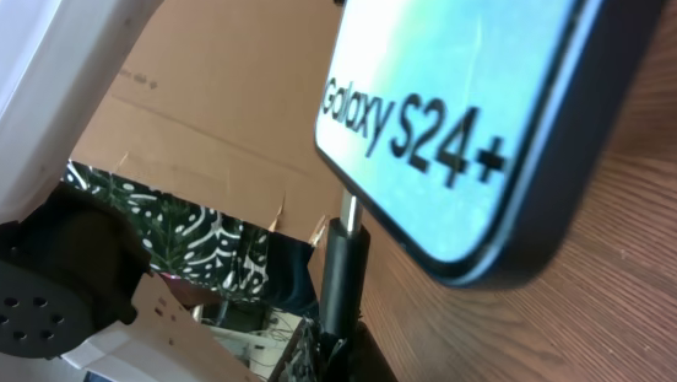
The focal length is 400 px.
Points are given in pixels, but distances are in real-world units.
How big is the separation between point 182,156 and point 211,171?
6.5 centimetres

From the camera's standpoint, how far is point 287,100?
2.734ft

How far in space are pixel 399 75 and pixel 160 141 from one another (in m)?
0.841

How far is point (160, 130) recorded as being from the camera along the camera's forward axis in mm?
805

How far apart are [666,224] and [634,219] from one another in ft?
0.071

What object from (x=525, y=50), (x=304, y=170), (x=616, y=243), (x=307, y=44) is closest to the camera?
(x=525, y=50)

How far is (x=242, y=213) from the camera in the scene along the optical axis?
897 mm

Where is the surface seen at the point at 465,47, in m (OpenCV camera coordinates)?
(0.015, -0.017, 0.047)

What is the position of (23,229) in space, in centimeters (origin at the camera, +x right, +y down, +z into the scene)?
(-18.1, 2.2, 22.9)

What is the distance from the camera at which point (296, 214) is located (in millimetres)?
925

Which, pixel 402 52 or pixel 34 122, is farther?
pixel 34 122

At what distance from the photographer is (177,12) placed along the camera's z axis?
0.744 m

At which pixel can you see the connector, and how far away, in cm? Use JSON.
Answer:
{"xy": [341, 263], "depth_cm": 8.2}

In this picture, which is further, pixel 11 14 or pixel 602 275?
pixel 602 275

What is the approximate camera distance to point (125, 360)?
10.43 inches

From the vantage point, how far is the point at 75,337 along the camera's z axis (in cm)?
23.5

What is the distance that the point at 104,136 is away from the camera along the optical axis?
0.787 metres

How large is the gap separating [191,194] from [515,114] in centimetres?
88.7
